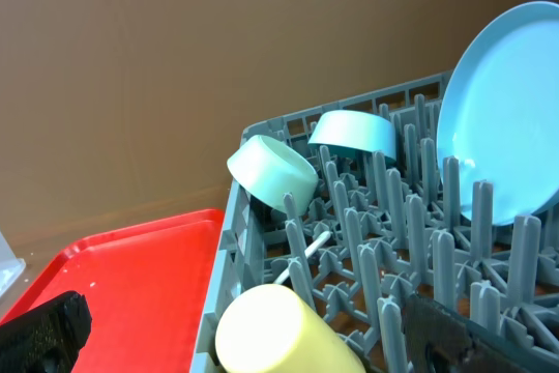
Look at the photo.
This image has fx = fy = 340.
Along the viewing direction, how far away is the pale-blue plate at (508, 120) (metres)? Format: JSON
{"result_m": 0.312}
Should you shift left or right to be lined up with the pale-blue plate at (508, 120)? Format: JSON
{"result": "right"}
